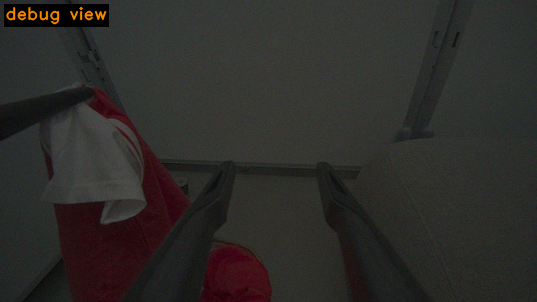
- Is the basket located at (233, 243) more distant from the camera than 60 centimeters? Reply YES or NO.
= NO
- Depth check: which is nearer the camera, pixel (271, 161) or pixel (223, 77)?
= pixel (223, 77)
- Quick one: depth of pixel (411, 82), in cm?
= 55.2
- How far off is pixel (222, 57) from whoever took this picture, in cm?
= 58.8
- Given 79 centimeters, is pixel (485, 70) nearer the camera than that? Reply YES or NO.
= YES
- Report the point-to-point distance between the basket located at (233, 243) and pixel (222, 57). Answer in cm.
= 49.3
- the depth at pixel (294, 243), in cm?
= 58.6
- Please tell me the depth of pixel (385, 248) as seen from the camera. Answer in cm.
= 6.2
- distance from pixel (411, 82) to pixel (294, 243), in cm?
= 55.4
